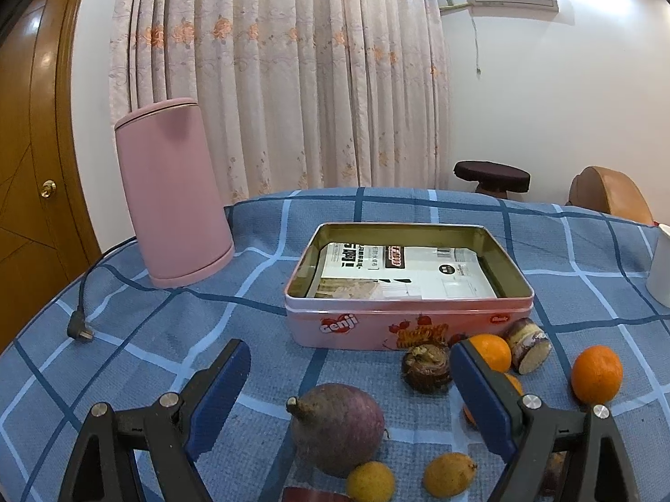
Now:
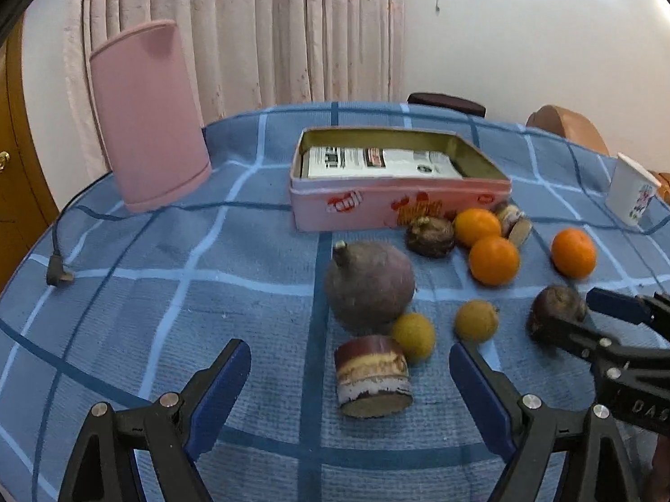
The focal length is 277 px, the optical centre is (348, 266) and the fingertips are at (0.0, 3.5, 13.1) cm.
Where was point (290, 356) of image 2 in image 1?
[252, 476]
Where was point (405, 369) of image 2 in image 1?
out of view
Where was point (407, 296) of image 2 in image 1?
[367, 450]
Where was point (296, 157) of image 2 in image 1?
[308, 256]
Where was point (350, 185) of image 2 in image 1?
[345, 308]
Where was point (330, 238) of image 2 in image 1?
[323, 358]
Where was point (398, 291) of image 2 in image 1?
[354, 448]
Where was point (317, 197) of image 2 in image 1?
[310, 317]
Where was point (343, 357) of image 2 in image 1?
[287, 498]
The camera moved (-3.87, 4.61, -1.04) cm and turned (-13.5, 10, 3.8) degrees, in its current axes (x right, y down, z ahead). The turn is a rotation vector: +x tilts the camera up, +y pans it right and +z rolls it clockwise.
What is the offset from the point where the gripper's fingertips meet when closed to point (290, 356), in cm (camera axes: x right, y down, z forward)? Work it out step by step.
In image 1: (252, 476)
Lens distortion: too large to triangulate
Estimated depth: about 14.5 cm
Right of the camera: about -3.2 cm
Down from the camera: about 5.0 cm
From the fingertips = (right, down, depth) - fingertips = (-3.2, 5.0, 14.5) - (0.0, 3.5, 13.1) = (-3.2, 1.5, 1.4) cm
Would the fingertips close on that exact spot? no
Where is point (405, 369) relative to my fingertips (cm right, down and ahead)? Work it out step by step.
In image 1: out of view, so can't triangulate
Estimated depth: about 11.4 cm
Right of the camera: about 2.5 cm
Down from the camera: about 4.5 cm
From the fingertips = (right, down, depth) - fingertips = (2.5, 4.5, 11.4) - (0.0, 3.5, 13.1) = (2.5, 1.0, -1.7) cm
Would the fingertips close on that exact spot? maybe
